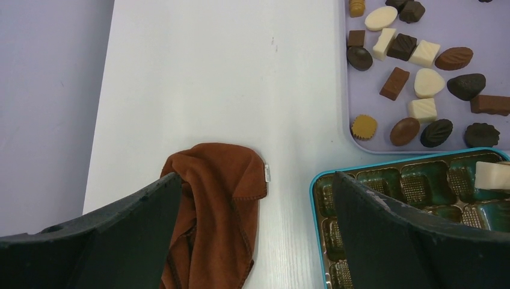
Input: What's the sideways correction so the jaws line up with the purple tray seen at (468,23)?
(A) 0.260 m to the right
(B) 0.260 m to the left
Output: A
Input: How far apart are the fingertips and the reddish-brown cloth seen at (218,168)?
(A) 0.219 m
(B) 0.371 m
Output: A
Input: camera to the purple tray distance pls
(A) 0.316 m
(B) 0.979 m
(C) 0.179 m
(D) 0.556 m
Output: A
